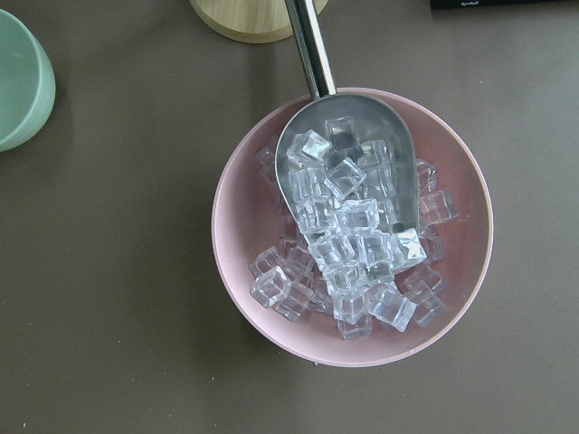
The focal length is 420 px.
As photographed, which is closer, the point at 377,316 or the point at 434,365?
the point at 377,316

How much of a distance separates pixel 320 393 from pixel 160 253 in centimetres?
20.0

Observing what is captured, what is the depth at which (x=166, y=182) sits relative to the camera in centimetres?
40.6

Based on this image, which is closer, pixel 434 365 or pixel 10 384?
pixel 434 365

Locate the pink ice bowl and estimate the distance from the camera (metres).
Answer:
(232, 244), 0.328 metres

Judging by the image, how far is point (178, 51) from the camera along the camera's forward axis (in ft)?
1.352

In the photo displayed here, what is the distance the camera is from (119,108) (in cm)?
41.3

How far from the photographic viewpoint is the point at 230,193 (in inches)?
12.51

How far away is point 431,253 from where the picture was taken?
341 millimetres

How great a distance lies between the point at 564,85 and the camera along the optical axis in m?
0.385

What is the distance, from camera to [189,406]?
1.291ft

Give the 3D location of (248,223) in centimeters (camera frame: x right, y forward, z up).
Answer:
(-3.6, 35.6, -0.7)

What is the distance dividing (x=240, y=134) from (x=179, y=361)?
22.4 cm

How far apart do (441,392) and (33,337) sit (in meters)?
0.392

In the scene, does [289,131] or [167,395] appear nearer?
[289,131]

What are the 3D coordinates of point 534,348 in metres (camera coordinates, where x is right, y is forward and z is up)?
(0.219, 0.375, -0.120)

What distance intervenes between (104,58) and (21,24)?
74mm

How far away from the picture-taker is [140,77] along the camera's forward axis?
1.356ft
